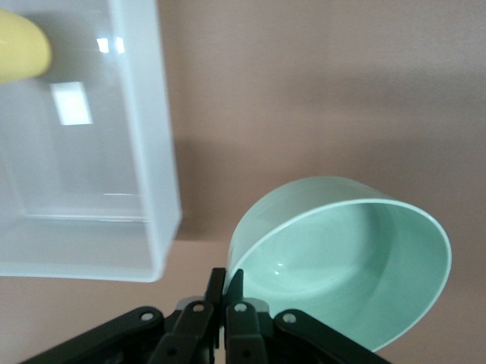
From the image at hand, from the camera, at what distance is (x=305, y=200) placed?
13.7 centimetres

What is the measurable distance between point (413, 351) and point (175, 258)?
14.45 inches

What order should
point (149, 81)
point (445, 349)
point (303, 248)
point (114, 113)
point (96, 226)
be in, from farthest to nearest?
point (445, 349) → point (96, 226) → point (114, 113) → point (149, 81) → point (303, 248)

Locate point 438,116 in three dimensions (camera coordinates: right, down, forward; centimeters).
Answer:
(19.8, -7.1, 30.0)

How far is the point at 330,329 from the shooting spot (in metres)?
0.104

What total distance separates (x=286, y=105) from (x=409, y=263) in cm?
19.7

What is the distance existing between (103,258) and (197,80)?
21.1cm

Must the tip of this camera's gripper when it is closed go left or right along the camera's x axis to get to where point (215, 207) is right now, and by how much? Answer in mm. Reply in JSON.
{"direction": "left", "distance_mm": 26}

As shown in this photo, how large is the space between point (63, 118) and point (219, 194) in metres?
0.197

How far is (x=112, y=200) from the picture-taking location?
1.207 ft

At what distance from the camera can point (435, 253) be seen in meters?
0.149

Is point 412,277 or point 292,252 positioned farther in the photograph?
point 292,252

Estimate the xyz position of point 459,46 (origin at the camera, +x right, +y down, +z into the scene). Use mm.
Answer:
(201, -131, 275)

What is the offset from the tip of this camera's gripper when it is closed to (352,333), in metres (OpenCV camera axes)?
(0.075, 0.029, 0.014)

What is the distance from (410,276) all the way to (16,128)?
16.53 inches

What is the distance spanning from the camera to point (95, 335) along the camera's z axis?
0.323 feet

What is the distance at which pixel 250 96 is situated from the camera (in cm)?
30.7

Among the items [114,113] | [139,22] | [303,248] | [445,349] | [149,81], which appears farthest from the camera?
[445,349]

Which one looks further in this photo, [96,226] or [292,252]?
[96,226]

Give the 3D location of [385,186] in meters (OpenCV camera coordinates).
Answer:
(0.159, 0.002, 0.332)

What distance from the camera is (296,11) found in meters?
0.275

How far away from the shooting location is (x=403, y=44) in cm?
27.8

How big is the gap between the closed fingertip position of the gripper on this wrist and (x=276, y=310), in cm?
5.0

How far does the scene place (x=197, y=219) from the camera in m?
0.369

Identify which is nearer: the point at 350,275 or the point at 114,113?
the point at 350,275

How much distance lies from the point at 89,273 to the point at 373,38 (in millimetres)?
358

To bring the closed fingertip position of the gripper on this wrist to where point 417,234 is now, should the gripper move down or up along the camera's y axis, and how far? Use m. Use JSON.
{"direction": "up", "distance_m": 0.036}
